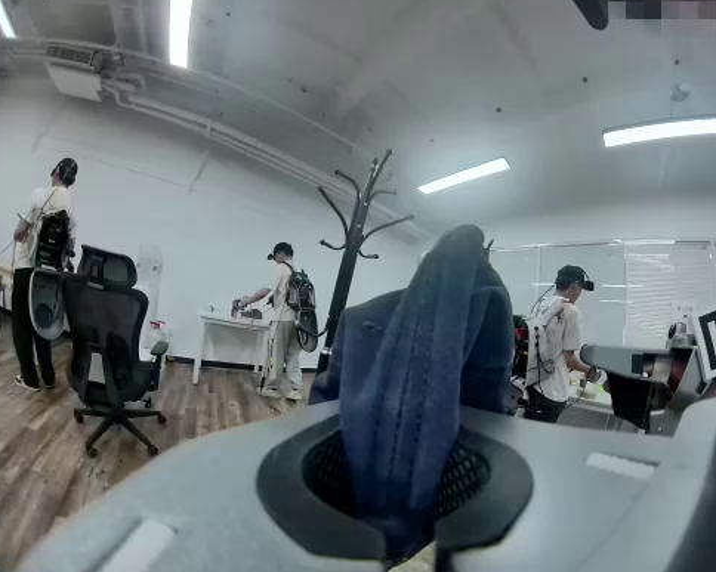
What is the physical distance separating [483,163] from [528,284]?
172.3 centimetres

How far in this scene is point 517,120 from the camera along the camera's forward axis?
201.3 centimetres

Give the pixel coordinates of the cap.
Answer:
[423, 355]

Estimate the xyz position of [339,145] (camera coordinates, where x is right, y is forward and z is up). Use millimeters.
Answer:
(-334, 3220, 2232)

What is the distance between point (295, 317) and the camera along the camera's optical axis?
2295 mm

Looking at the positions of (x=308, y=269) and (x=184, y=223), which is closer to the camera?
(x=184, y=223)

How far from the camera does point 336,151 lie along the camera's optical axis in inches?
129.44

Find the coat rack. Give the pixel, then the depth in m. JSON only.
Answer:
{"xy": [357, 229], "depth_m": 0.822}

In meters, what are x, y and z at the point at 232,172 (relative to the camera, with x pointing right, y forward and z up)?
(-1.782, 2.774, 1.581)

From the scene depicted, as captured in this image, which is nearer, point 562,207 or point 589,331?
point 589,331

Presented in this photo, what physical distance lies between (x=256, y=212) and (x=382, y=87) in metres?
2.371

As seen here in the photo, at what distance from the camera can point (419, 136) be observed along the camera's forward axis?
296.4 centimetres

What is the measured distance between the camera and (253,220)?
117.17 inches

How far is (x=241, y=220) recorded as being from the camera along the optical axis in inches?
113.82

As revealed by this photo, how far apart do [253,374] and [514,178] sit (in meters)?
4.836

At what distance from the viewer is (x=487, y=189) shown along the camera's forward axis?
319.2 centimetres

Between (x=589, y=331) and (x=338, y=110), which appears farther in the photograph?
(x=338, y=110)

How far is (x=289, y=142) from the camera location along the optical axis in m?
2.908

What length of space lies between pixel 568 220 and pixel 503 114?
1733 mm
